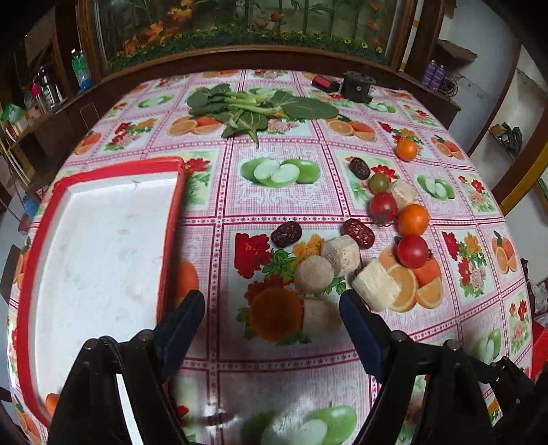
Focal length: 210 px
Prompt: How much more remote from the camera is the spot at pixel <230, 189> than the spot at pixel <171, 368>?
Response: Something like 5.4 inches.

Prompt: I want to know how far the spot at pixel <444, 267> is from the camera.
Response: Looks like 6.9 inches.

Prompt: Hey, which is nearer the camera, the spot at pixel <278, 393> or the spot at pixel <156, 359>?
Response: The spot at pixel <156, 359>, it seems.

Prompt: Any idea how far the spot at pixel <444, 267> is from the spot at pixel <171, 368>?
Response: About 10.2 inches apart.

Prompt: Is the spot at pixel <297, 233> nearer than 4 inches to the camera or not? Answer yes or no.
Response: no

Prompt: How far away does the spot at pixel <191, 408> sit from the point where this was shot?
Response: 4.2 inches, roughly.

Prompt: Kindly provide the distance between the spot at pixel <191, 408> and the spot at pixel <156, 359>.
Response: Around 3.5 inches.

